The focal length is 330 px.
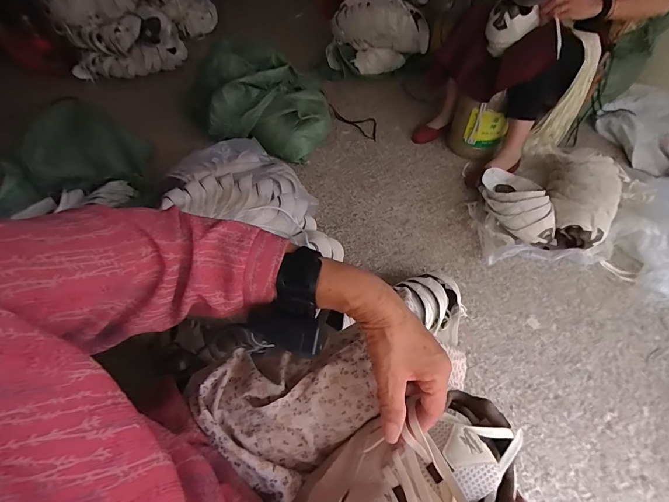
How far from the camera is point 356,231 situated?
40.96 inches

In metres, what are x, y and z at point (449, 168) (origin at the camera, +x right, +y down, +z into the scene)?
(0.424, -0.304, 1.221)

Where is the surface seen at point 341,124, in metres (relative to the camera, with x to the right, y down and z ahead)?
(0.029, -0.502, 1.312)

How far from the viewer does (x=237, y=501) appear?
0.911 ft

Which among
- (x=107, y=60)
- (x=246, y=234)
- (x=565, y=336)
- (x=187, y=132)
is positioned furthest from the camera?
(x=107, y=60)

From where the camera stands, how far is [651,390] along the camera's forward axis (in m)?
0.786

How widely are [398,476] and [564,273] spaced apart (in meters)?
0.931

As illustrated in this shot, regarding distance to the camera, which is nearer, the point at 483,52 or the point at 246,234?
the point at 246,234

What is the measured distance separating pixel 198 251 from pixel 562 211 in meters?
1.056

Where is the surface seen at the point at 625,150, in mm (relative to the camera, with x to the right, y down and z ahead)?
(1127, -388, 1286)

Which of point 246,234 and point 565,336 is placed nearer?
point 246,234

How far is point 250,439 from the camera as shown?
13.32 inches

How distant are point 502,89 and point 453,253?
0.524 meters

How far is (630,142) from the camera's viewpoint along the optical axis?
127.2 cm

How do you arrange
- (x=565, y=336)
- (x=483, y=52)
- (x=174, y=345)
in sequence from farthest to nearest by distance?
(x=483, y=52) → (x=565, y=336) → (x=174, y=345)

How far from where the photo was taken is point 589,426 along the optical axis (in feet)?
2.413

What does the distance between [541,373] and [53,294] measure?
94.0 centimetres

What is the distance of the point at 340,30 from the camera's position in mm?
1357

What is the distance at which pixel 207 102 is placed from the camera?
1117 millimetres

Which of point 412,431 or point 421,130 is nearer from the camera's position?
point 412,431

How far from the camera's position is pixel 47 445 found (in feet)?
0.603

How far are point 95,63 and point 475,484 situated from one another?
1.808m

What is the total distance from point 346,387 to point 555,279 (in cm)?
86.7
